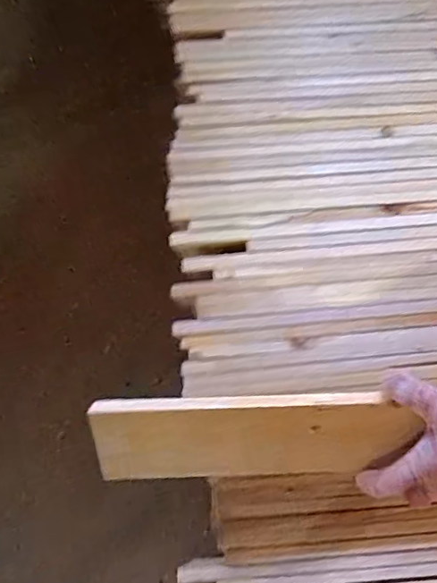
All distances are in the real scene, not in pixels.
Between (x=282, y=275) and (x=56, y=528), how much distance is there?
792 millimetres

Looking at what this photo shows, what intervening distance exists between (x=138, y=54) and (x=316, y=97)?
0.712 m

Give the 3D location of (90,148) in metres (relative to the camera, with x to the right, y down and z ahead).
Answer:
(-0.290, -0.352, 1.318)

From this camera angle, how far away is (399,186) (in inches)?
26.16

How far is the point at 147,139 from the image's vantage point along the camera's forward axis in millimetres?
1319

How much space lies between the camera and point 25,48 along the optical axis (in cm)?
125.8

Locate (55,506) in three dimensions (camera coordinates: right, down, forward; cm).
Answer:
(-30.9, 43.5, 114.8)

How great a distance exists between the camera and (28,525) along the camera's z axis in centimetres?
114.7

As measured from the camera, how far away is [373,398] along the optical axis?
1.496 feet

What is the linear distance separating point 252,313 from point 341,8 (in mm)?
481

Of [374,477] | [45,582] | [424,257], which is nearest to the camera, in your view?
[374,477]

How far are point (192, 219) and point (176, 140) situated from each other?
11.7 centimetres

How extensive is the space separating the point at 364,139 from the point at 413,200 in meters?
0.113

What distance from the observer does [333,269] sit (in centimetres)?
66.0

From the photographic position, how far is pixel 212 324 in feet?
2.224

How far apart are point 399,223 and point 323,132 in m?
0.171

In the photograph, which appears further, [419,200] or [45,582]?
[45,582]

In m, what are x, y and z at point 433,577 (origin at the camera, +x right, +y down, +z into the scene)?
(0.288, 0.377, 0.638)

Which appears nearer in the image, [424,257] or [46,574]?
[424,257]

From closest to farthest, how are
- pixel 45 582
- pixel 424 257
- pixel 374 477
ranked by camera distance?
pixel 374 477 → pixel 424 257 → pixel 45 582

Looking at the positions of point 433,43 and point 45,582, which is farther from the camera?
point 45,582

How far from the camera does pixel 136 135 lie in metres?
1.323

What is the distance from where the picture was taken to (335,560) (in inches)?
26.31
